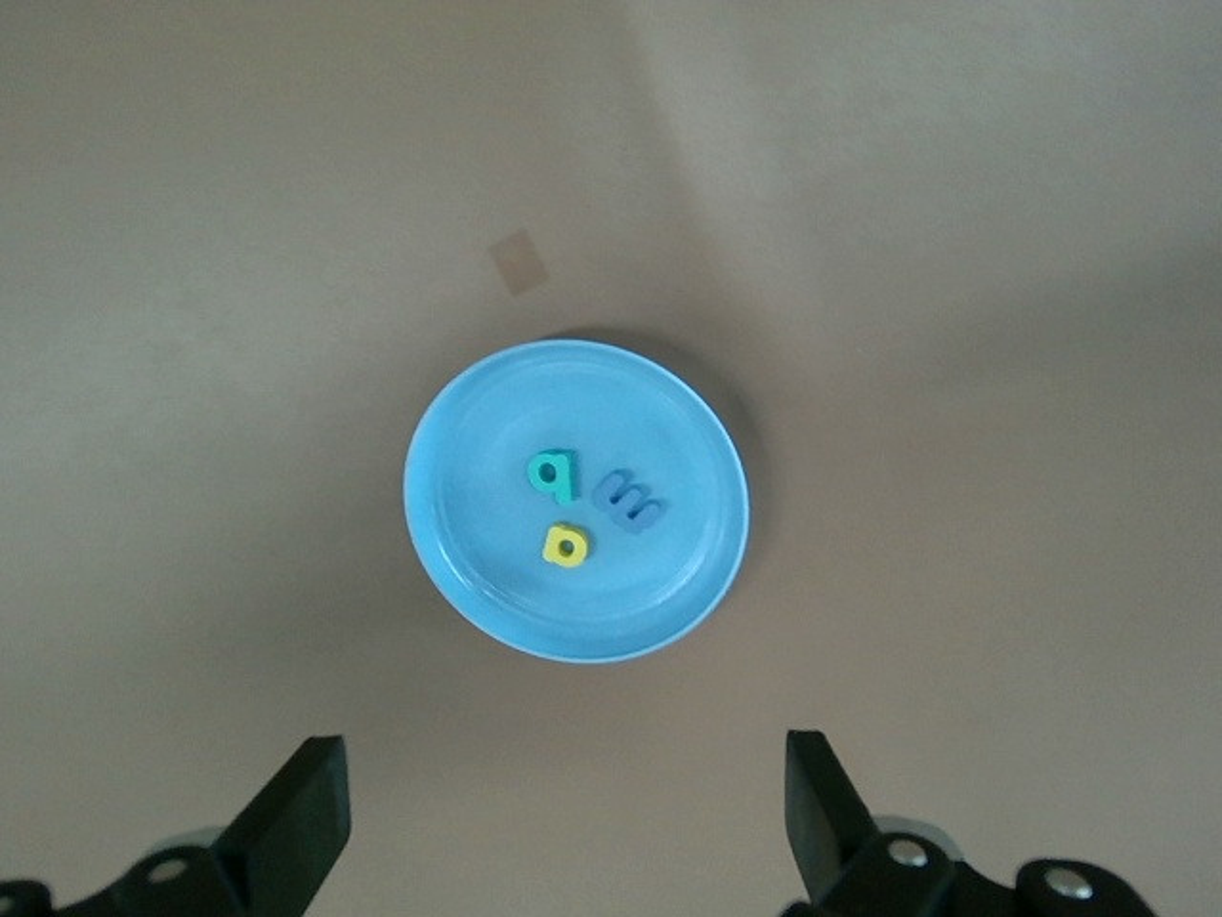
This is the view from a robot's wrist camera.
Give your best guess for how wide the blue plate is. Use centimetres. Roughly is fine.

20 centimeters

